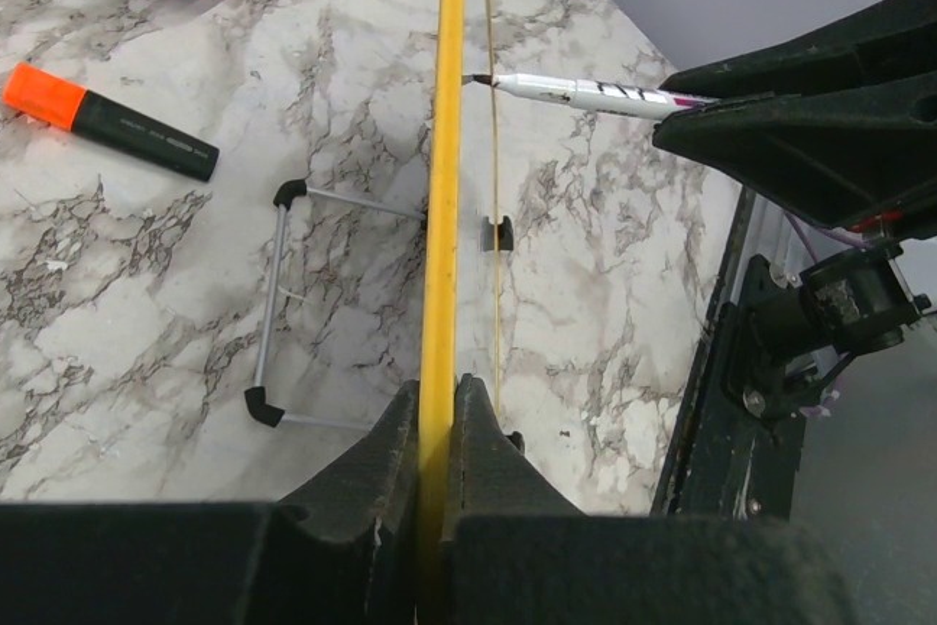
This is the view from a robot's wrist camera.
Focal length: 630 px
Carrying the yellow strip seen at x=437, y=378 to the orange cap seen at x=38, y=93 means a horizontal move to the left in the frame.
depth from camera, the orange cap seen at x=38, y=93 vs the yellow strip seen at x=437, y=378: farther
Along the image's vertical axis, the yellow strip seen at x=437, y=378 is displaced from the orange cap seen at x=38, y=93 in this direction: down.
